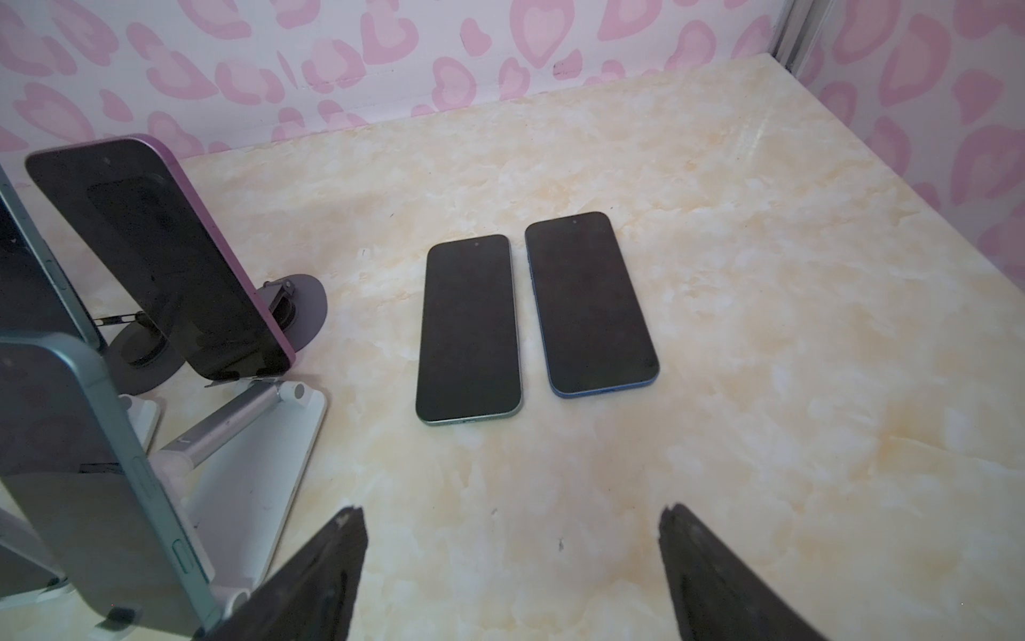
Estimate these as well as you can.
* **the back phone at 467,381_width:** 70 mm
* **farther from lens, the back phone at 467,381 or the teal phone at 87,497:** the back phone
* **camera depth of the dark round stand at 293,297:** 307 mm
